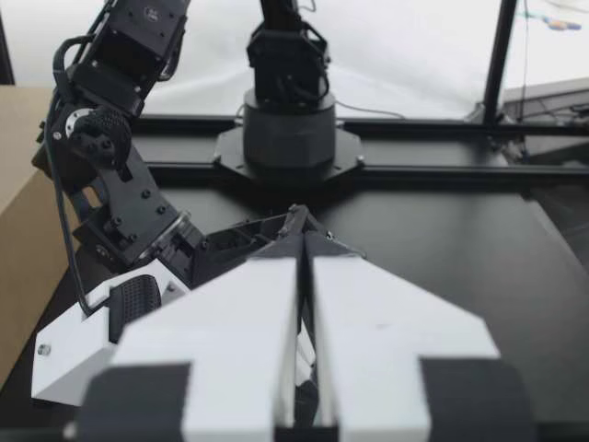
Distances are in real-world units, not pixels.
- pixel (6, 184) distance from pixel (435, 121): 63 centimetres
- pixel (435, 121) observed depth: 92 centimetres
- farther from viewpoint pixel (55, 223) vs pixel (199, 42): Pixel (199, 42)
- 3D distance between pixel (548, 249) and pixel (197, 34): 70 centimetres
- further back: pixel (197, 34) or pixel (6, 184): Pixel (197, 34)
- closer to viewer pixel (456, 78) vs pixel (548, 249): Pixel (548, 249)
